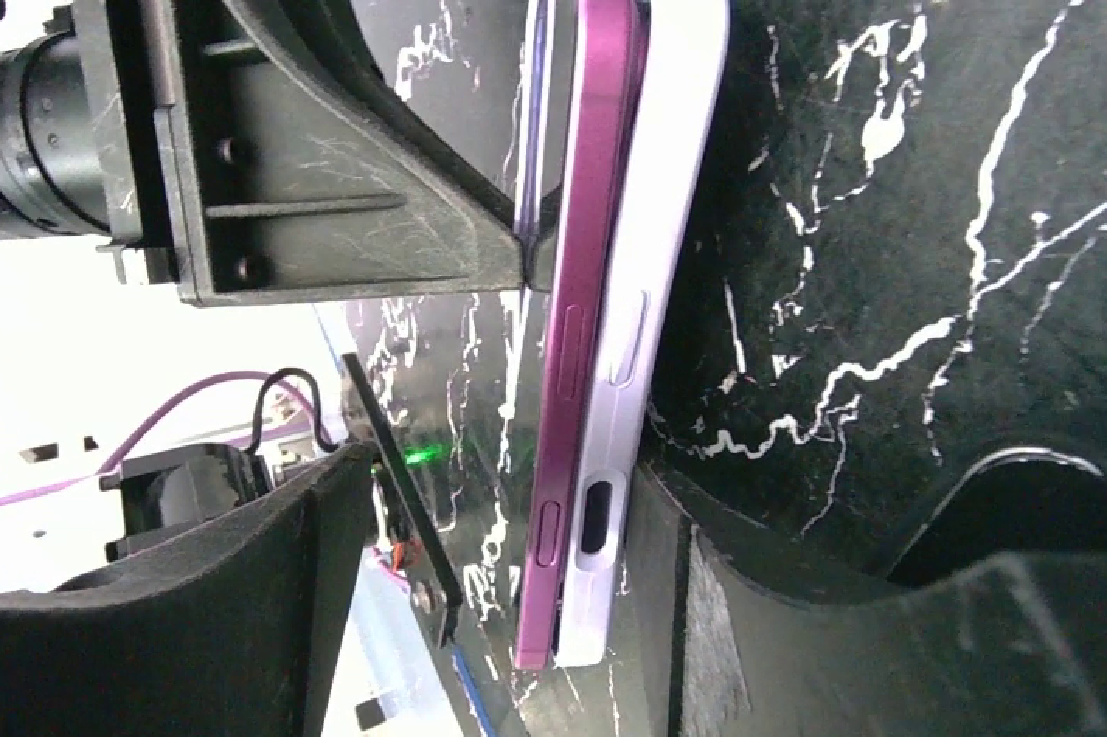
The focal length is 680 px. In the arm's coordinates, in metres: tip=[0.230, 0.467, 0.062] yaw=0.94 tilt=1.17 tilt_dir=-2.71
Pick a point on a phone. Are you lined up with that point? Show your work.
Phone: at (592, 565)
Going straight down, the gripper lands at: (642, 422)
Offset right in the picture ≈ 0.028 m, ignoring height (the point only appears left of the landing spot because of the viewpoint)
Offset up in the picture ≈ -0.013 m
Picture right, in the arm's axes = (cos(yaw), sin(yaw)) = (cos(0.94), sin(0.94)) = (0.590, 0.808)
Picture up, in the arm's axes = (-sin(yaw), cos(yaw)) = (-0.808, 0.590)
Move = offset right * picture right + offset up * picture up = 0.028 * (0.590, 0.808) + (-0.013) * (-0.808, 0.590) = (0.027, 0.015) m
New position = tip + move = (0.230, 0.467) + (0.027, 0.015) = (0.257, 0.482) m
Length of the move = sqrt(0.027^2 + 0.015^2) = 0.031 m
Lined up (within 0.02 m)? 0.031 >= 0.02, so no
